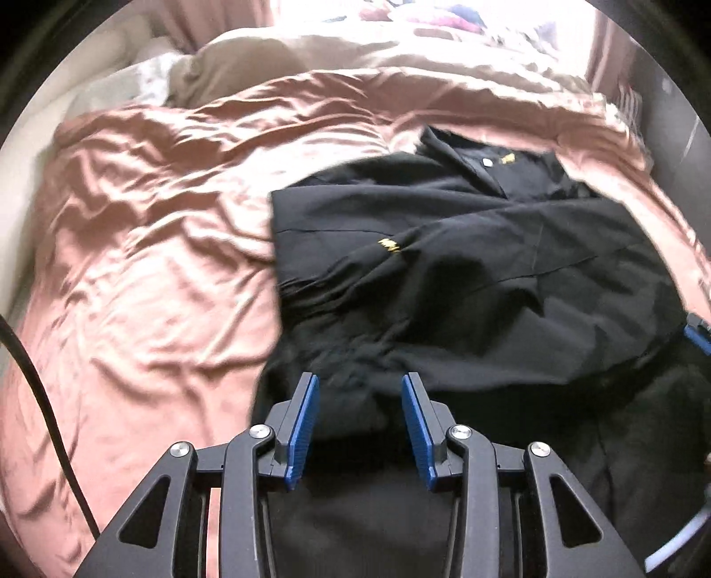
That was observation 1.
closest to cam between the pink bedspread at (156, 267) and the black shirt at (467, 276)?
The black shirt.
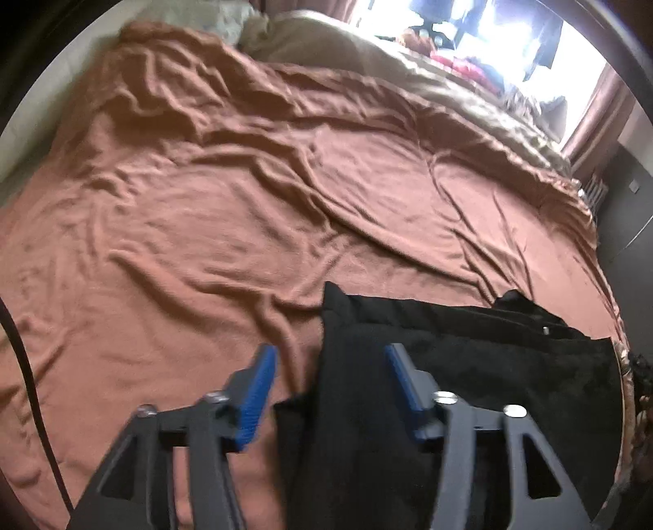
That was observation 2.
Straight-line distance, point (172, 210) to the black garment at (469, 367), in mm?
307 millimetres.
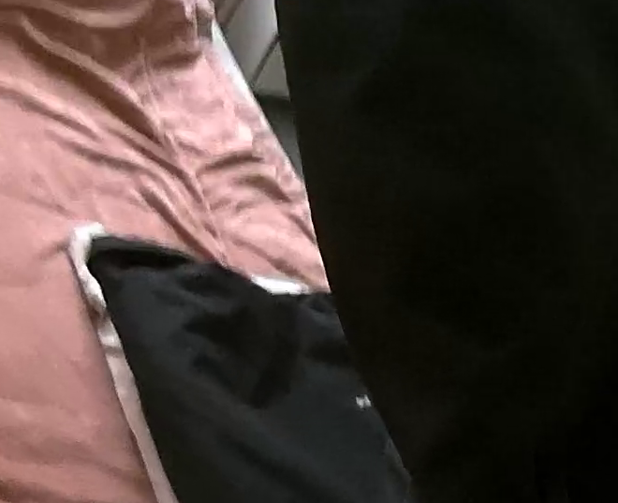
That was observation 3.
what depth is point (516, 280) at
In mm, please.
90 millimetres.
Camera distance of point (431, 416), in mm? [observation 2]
68 millimetres.
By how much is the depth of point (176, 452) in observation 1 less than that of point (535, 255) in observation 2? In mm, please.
288 millimetres.
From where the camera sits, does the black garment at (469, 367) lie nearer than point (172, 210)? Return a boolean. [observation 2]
True
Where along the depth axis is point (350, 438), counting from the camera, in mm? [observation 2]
128 millimetres.
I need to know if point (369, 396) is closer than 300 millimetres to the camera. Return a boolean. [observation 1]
True
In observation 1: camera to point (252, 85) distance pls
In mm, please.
467 millimetres.
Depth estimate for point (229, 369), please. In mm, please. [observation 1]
193 millimetres.
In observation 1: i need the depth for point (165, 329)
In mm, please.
215 millimetres.
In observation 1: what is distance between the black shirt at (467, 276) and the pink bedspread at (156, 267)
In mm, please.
330 millimetres.
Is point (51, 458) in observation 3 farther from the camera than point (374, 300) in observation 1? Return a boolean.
True
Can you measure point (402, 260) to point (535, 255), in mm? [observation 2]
328 millimetres.
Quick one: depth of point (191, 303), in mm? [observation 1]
229 millimetres.
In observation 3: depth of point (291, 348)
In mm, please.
347 millimetres.
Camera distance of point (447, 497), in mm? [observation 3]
89 millimetres.
